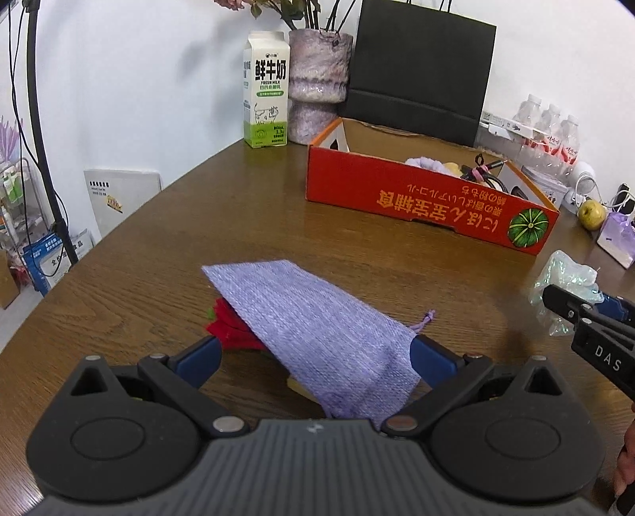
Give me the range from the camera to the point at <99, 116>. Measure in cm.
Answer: 70.0 centimetres
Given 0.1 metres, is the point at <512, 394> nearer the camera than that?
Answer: Yes
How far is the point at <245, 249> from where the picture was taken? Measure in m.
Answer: 0.272 metres
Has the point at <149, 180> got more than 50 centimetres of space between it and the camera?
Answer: Yes
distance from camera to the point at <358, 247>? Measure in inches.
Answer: 11.5 inches
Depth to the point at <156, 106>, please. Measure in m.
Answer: 0.664 metres
